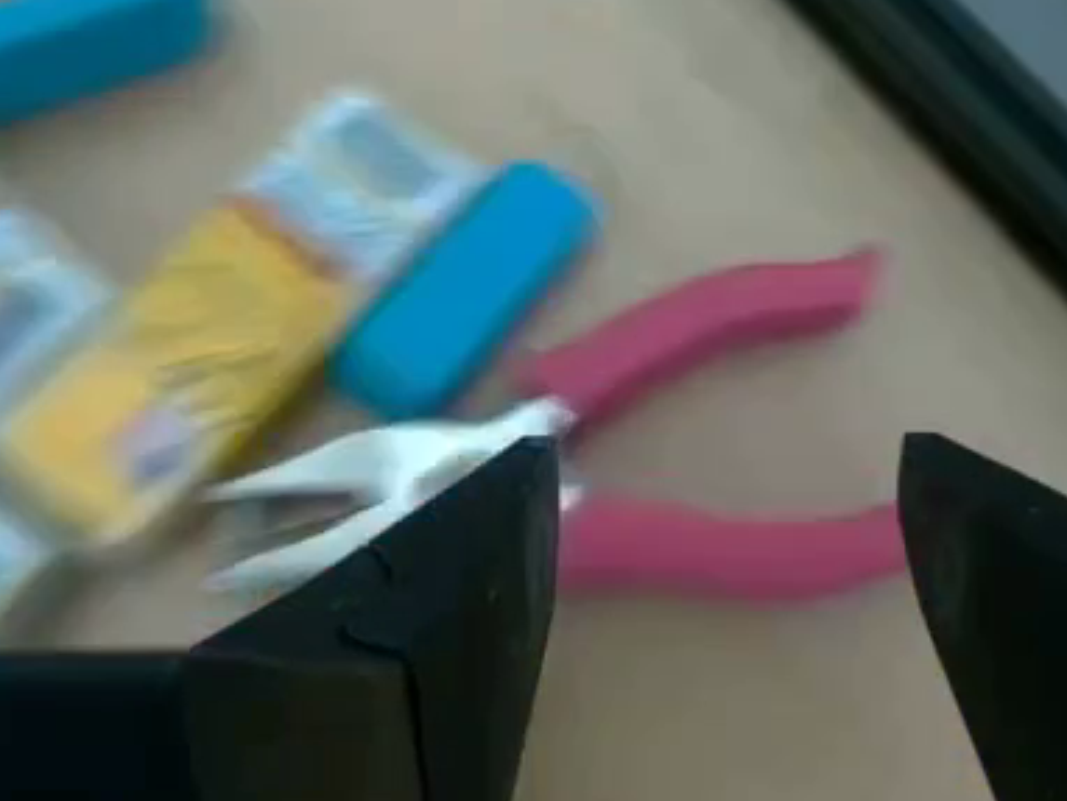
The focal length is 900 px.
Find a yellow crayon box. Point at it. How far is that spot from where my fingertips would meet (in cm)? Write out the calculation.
Where the fingertips would meet: at (729, 466), depth: about 10.9 cm
Yellow crayon box: at (219, 336), depth: about 16.3 cm
Forward = object depth - fingertip depth = 16.3 - 10.9 = 5.4 cm
Right of the fingertips: about -8.7 cm
Down from the fingertips: about -1.4 cm
Total distance = sqrt(forward^2 + right^2 + down^2) = sqrt(5.4^2 + (-8.7)^2 + (-1.4)^2) = 10.3 cm
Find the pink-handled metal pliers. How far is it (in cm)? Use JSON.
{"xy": [641, 545], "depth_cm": 15.4}
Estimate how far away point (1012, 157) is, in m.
0.185
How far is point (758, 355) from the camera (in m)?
0.182
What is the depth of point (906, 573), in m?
0.170
